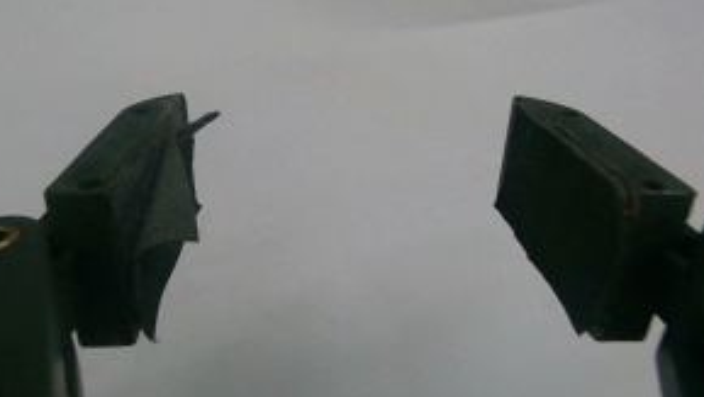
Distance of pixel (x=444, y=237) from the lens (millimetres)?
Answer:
roughly 180 millimetres
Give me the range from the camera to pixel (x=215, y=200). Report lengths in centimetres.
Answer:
roughly 17.7 centimetres
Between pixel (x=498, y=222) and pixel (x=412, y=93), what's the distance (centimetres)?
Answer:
roughly 7.6 centimetres
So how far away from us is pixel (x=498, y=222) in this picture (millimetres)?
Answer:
roughly 188 millimetres
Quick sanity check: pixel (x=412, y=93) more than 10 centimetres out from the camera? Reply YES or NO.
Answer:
YES
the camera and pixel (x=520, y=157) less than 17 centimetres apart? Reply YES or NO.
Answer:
YES
